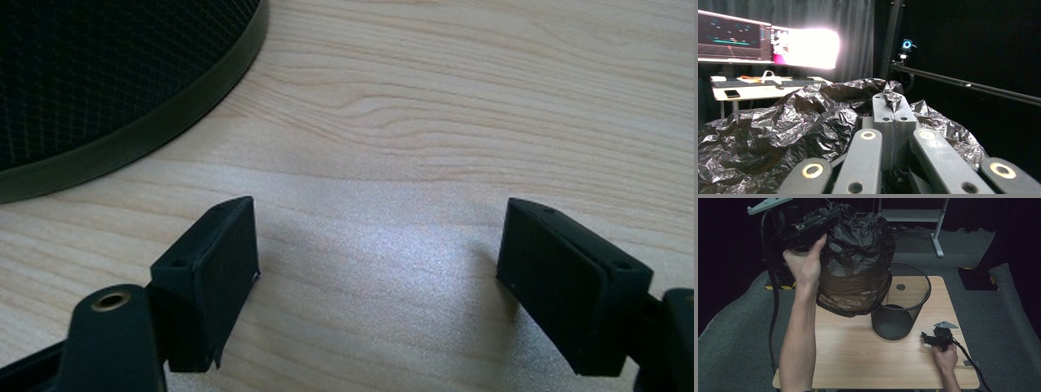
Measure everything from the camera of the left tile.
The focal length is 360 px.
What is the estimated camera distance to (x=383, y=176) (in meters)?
0.121

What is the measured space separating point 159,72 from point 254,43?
0.153ft

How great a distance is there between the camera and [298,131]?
131 mm

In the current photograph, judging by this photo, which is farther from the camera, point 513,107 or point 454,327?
point 513,107

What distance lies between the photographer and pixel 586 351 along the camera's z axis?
0.213 feet

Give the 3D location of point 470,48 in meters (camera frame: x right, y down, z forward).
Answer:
(0.054, -0.064, 0.154)

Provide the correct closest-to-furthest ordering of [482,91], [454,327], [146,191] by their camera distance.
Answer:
1. [454,327]
2. [146,191]
3. [482,91]

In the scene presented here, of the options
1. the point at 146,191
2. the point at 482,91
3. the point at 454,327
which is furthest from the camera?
the point at 482,91

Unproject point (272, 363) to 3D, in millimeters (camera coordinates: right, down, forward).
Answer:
(-19, 44, 93)

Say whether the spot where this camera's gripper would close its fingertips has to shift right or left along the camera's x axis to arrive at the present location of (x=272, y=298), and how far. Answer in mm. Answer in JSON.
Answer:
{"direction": "left", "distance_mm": 30}

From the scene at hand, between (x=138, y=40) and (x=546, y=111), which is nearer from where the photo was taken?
(x=138, y=40)

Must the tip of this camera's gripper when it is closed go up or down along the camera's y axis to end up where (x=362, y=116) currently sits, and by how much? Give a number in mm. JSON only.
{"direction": "up", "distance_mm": 36}

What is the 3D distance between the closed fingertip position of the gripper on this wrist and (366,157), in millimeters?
24

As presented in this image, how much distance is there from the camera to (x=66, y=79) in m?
0.092

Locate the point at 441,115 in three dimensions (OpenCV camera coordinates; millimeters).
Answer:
(36, -31, 135)

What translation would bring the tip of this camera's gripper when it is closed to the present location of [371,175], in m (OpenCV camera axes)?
(0.000, -0.013, 0.009)

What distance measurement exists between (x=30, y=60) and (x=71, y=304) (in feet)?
0.215

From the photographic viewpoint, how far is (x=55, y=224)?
4.45 inches

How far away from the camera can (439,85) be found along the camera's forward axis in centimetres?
14.2

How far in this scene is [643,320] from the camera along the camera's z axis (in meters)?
0.061

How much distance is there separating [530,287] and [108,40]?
0.400ft

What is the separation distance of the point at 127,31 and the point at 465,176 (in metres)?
0.110

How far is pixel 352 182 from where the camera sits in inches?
4.73

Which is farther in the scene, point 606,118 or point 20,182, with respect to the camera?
point 606,118

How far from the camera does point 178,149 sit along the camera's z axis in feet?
0.417

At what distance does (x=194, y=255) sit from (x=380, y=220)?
6.3cm

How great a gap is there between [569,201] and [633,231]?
2.0 cm
